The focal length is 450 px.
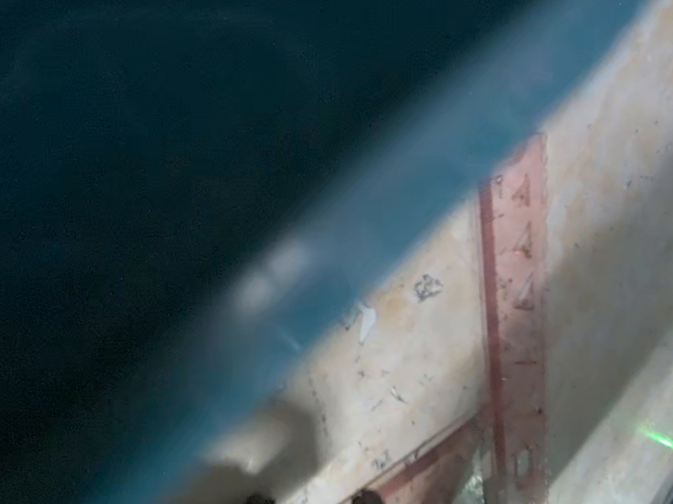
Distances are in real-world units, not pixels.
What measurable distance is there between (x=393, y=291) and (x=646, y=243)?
0.138 meters

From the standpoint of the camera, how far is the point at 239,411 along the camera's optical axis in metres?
0.090

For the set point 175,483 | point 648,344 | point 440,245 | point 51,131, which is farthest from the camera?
point 648,344

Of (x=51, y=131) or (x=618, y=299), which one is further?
(x=618, y=299)

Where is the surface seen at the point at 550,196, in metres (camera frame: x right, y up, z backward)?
(0.065, 0.016, -0.140)

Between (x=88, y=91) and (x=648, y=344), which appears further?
(x=648, y=344)

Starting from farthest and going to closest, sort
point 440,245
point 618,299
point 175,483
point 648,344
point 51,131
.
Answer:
point 648,344
point 618,299
point 440,245
point 175,483
point 51,131

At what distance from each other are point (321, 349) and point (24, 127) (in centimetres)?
6.7

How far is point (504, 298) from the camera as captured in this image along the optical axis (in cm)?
13.6

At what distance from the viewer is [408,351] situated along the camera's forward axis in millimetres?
116

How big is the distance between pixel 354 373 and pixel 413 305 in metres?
0.022

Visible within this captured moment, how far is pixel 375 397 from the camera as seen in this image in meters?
0.113

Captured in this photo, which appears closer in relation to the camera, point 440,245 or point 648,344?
point 440,245

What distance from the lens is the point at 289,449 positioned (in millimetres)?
99

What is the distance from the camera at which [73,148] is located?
63 millimetres

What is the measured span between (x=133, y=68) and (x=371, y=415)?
8.8cm

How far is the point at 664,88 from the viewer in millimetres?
168

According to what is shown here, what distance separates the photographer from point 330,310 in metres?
0.099

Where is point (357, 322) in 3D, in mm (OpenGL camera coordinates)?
(4, -16, -104)

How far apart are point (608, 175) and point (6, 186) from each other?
0.558 feet

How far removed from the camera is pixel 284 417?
9.7 cm

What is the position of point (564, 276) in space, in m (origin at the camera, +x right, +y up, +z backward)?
(0.077, -0.008, -0.154)

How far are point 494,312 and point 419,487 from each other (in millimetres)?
53
